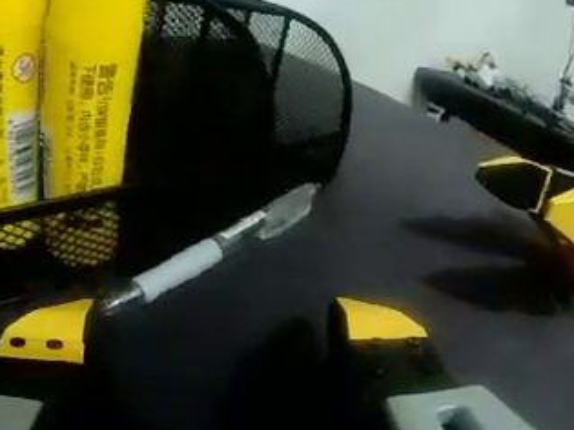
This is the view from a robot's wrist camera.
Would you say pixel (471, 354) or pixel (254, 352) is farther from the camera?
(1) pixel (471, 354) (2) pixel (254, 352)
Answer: (1)
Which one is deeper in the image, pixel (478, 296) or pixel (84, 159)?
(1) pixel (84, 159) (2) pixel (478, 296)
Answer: (2)
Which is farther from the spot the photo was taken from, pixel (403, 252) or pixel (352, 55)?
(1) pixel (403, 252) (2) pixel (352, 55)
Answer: (2)
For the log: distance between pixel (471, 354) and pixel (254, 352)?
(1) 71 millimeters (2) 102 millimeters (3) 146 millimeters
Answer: (2)
